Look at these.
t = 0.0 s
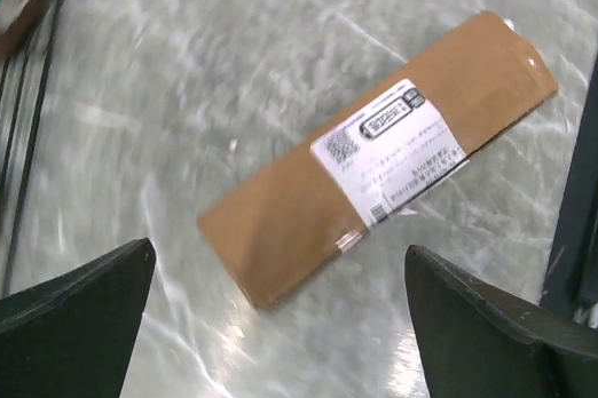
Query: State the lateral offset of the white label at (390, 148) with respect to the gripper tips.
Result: right 6.1 cm
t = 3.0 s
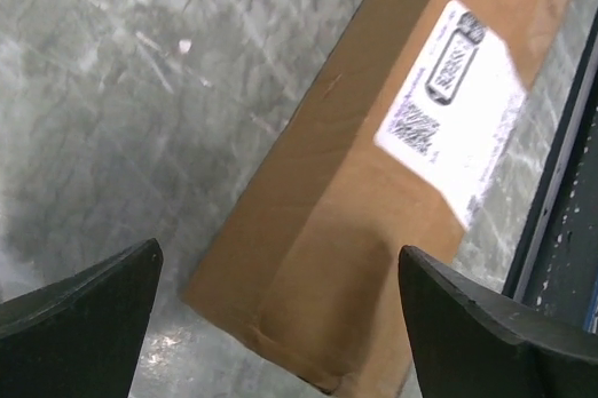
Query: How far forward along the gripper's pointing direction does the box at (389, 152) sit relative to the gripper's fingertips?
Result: 3.6 cm
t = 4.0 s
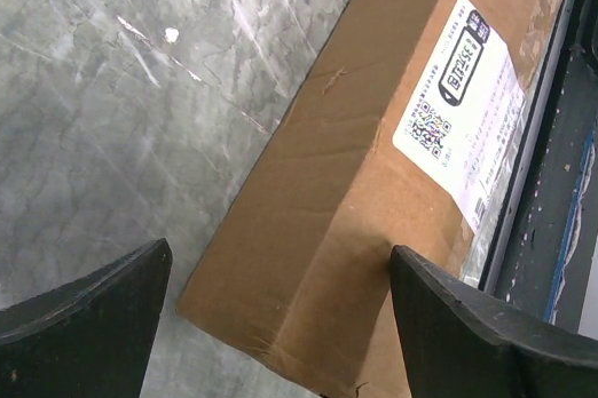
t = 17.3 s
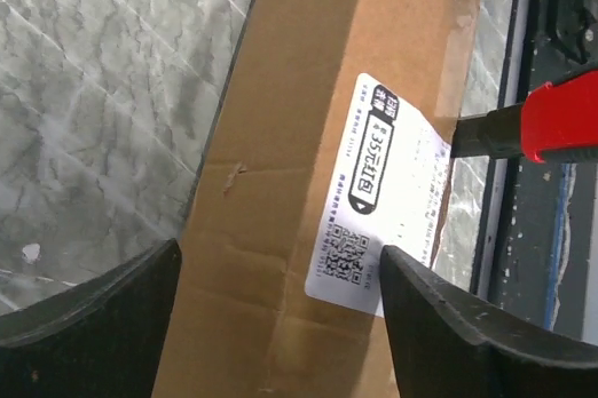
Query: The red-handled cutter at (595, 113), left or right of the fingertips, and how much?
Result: right 10.1 cm
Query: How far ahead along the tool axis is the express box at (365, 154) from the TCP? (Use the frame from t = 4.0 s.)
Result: 2.5 cm
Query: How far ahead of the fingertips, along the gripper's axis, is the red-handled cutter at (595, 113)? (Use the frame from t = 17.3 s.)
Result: 3.2 cm
